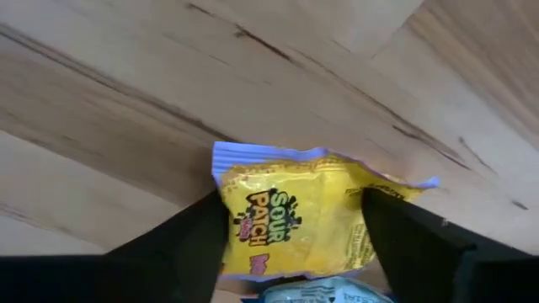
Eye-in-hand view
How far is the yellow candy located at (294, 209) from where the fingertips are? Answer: 0.014 metres
